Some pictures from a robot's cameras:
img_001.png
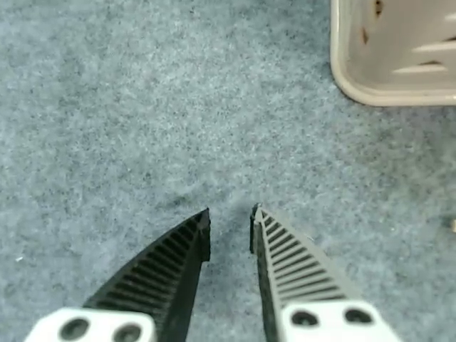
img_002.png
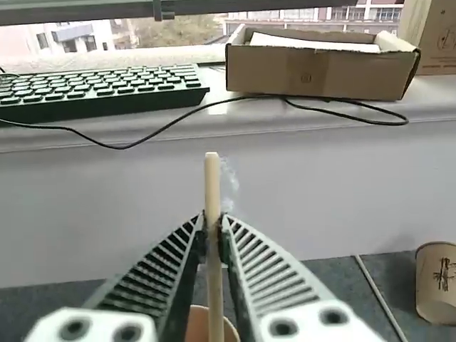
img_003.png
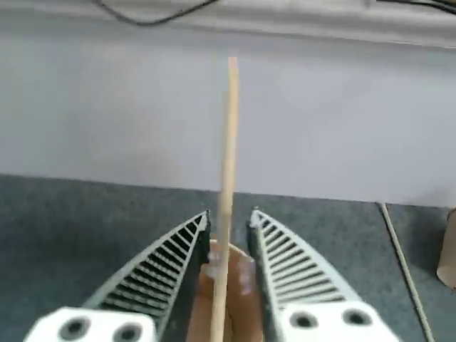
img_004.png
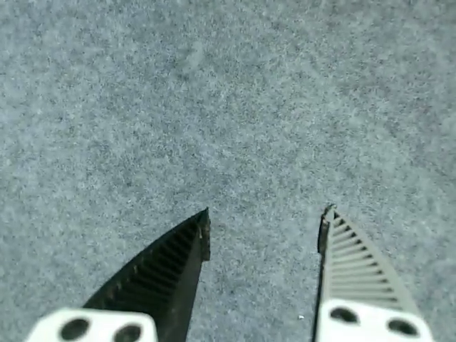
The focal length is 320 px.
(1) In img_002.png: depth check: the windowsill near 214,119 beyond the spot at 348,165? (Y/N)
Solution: N.
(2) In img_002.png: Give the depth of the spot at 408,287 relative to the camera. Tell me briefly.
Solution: 45.0 centimeters, roughly.
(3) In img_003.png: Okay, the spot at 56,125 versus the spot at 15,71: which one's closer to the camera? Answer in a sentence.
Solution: I'd say the spot at 15,71.
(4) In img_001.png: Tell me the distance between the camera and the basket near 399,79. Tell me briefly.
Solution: 10.3 centimeters or so.
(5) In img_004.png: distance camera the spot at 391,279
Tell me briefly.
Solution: About 8.6 centimeters from the camera.
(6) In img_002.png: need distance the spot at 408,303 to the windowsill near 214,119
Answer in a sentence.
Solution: The distance is about 35.7 centimeters.
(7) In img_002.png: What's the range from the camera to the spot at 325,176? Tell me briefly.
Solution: About 40.5 centimeters from the camera.
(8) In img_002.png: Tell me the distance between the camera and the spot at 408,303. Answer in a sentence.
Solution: It's roughly 42.9 centimeters from the lens.
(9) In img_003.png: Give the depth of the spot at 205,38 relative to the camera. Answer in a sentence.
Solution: The camera is 27.8 centimeters from the spot at 205,38.
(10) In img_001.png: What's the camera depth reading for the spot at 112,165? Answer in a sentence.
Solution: That's 13.8 centimeters.
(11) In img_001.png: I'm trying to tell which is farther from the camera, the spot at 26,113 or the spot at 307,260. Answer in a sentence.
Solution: The spot at 26,113 is further away.
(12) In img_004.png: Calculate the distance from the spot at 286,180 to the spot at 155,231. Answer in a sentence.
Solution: That's roughly 8.8 centimeters.
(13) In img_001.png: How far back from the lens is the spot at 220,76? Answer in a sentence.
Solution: That's 13.3 centimeters.
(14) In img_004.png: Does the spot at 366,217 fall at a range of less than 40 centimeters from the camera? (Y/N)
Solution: Y.
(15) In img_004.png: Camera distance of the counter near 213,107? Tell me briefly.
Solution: Roughly 19.6 centimeters.
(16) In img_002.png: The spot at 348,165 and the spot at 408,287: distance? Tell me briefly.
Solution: 20.6 centimeters or so.
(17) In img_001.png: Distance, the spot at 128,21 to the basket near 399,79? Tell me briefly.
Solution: Around 11.2 centimeters, point to point.
